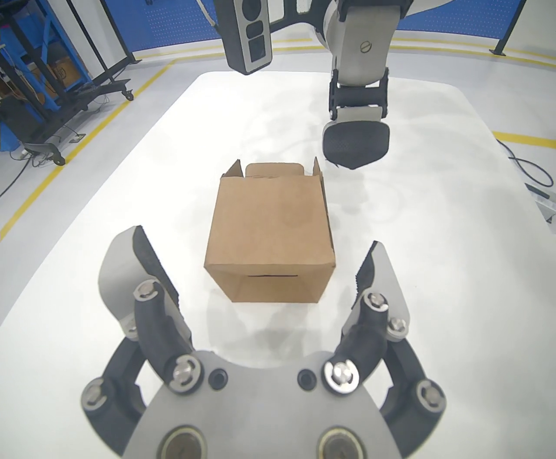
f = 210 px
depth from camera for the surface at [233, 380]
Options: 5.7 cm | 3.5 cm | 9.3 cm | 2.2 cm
5.7 cm
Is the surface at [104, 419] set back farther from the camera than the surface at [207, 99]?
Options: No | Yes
No
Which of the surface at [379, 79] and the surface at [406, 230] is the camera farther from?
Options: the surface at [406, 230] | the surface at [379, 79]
the surface at [406, 230]
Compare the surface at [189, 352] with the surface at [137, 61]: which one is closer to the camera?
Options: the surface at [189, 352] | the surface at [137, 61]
the surface at [189, 352]
